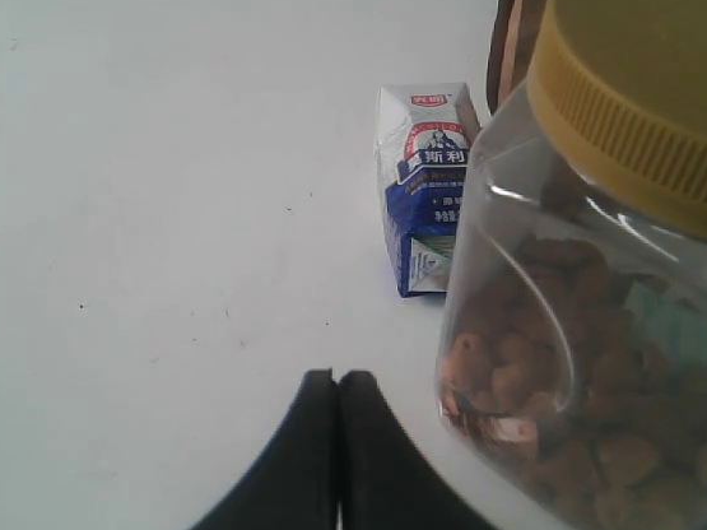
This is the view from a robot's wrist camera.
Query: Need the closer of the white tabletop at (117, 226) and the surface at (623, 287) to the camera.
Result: The surface at (623, 287)
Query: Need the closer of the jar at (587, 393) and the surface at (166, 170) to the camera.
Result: The jar at (587, 393)
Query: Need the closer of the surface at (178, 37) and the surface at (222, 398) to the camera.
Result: The surface at (222, 398)
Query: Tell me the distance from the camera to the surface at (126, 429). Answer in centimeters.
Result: 23.6 cm
